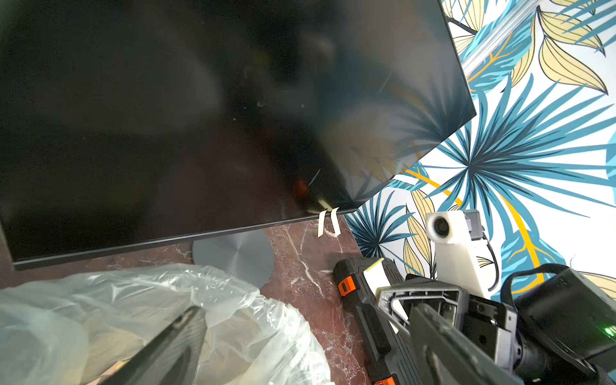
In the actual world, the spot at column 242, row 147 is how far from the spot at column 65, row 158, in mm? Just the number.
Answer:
117
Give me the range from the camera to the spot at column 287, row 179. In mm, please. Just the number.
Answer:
299
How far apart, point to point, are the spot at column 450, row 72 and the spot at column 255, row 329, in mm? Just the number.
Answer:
353
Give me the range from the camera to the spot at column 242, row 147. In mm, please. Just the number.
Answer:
206
